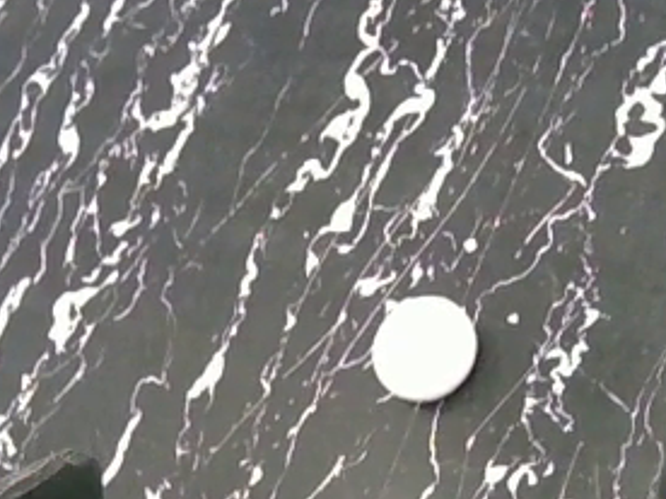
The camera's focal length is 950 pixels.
How far would I have to move to get from the point at [285, 104] to the point at [92, 232] in a straight line in cm?
14.6 cm
Which sits further from the lens, the point at [71, 215] or the point at [476, 172]?
The point at [71, 215]
What is the distance between the camera and the point at [640, 186] in cm?
43.2 cm
does the point at [293, 56] exceed 40 cm in distance from the camera
Yes
